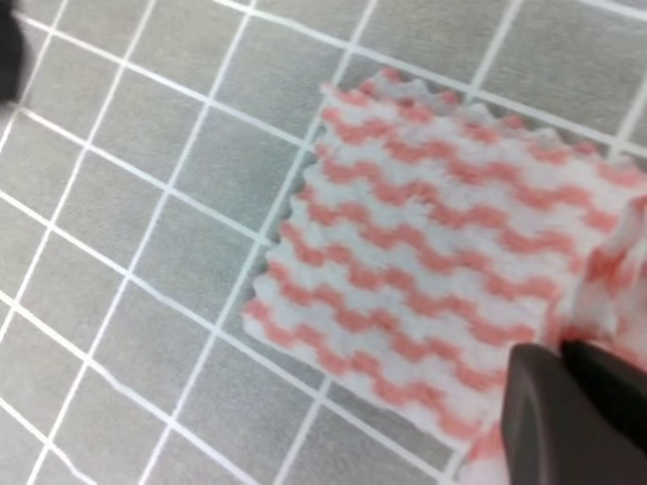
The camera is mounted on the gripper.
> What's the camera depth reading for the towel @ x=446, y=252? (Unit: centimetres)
20.1
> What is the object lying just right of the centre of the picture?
It is a cloth with wavy pink and white stripes.
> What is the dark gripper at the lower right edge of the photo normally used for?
Grasping and picking things up
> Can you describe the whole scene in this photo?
A cloth with wavy pink and white stripes lies on a grey surface marked with a grid of white lines. Part of the striped fabric is raised on the right, next to a dark gripper at the lower right. Another dark, blurry shape shows at the upper left edge.
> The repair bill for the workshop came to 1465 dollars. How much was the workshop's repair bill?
The repair bill was 1465 dollars.
